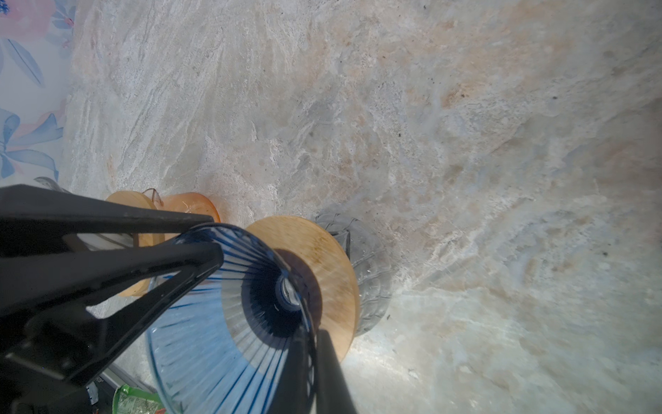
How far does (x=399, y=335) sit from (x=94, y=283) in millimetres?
228

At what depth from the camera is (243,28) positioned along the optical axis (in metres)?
0.302

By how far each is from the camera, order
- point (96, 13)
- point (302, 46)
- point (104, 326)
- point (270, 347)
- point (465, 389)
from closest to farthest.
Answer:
1. point (104, 326)
2. point (270, 347)
3. point (465, 389)
4. point (302, 46)
5. point (96, 13)

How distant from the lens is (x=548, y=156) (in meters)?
0.196

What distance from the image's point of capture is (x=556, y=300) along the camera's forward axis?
0.192 meters

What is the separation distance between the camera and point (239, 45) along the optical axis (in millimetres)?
303

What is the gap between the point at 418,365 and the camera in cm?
22.1

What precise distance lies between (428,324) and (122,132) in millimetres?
532

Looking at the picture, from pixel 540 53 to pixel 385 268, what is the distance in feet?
0.671

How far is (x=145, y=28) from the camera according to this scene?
14.68 inches

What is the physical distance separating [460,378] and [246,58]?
395 mm

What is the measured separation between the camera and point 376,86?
0.794 ft

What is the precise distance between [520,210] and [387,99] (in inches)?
5.68

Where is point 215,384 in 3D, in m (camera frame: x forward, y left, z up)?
(0.125, 0.064, -0.092)

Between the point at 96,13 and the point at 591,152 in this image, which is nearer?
the point at 591,152

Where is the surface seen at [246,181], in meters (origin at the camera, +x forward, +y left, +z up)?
(0.293, 0.108, 0.031)

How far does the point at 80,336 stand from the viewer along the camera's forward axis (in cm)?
9.1

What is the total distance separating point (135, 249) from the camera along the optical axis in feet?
0.293

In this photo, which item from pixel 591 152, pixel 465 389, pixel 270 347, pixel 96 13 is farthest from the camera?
pixel 96 13

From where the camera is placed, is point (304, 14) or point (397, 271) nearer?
point (397, 271)

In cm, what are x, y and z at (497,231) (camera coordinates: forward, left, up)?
(20.5, -13.5, -1.9)

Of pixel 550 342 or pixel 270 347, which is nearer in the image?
pixel 270 347

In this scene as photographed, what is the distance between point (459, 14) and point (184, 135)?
35.4 centimetres
